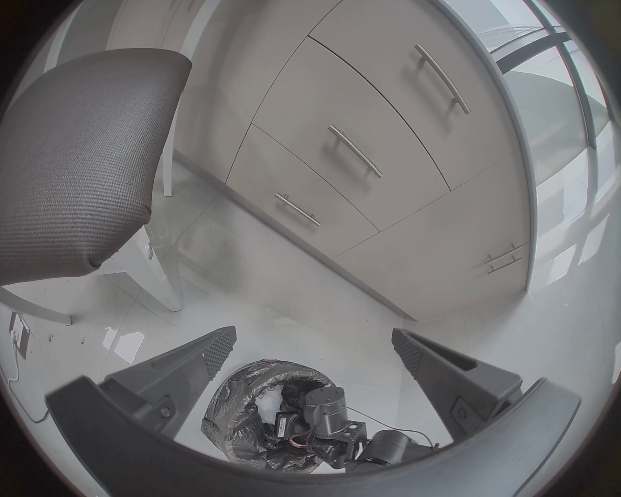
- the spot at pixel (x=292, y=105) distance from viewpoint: 0.279 m
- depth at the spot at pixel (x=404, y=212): 0.403 m
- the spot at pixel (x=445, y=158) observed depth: 0.270 m
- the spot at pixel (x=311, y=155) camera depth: 0.356 m
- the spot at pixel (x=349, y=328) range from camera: 0.688 m
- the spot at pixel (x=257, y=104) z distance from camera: 0.287 m
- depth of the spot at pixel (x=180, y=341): 0.327 m
